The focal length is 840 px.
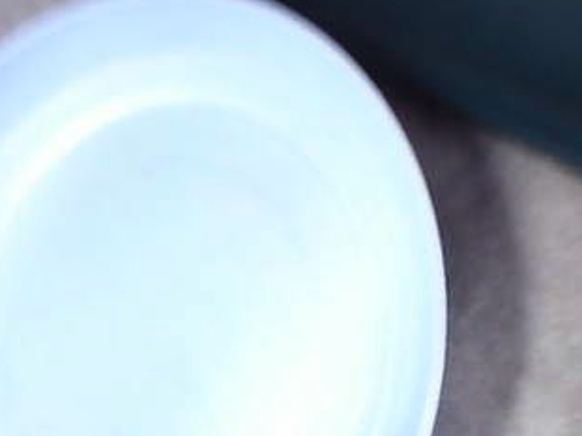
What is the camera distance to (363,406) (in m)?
0.22

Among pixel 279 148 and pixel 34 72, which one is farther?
pixel 34 72

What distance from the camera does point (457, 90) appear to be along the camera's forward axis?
0.729 ft

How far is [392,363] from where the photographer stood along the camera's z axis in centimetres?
21.6

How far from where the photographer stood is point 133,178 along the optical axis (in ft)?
0.90

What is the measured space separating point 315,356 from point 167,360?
0.162 feet

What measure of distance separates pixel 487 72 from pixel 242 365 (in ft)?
0.35

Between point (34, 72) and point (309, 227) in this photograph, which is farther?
point (34, 72)

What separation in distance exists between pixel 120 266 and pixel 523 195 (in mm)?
128

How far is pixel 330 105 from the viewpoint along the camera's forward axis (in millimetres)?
227

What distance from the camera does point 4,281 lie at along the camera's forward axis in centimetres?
28.6

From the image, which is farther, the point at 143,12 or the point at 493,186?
the point at 143,12

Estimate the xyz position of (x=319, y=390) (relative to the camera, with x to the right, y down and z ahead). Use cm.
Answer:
(0.8, 4.7, 22.8)

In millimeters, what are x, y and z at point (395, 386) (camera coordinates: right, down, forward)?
(27, 43, 212)

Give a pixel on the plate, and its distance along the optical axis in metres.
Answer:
(128, 313), 0.265 metres

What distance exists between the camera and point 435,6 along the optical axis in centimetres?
23.4

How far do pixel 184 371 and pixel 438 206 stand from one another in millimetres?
90

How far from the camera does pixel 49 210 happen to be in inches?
11.21
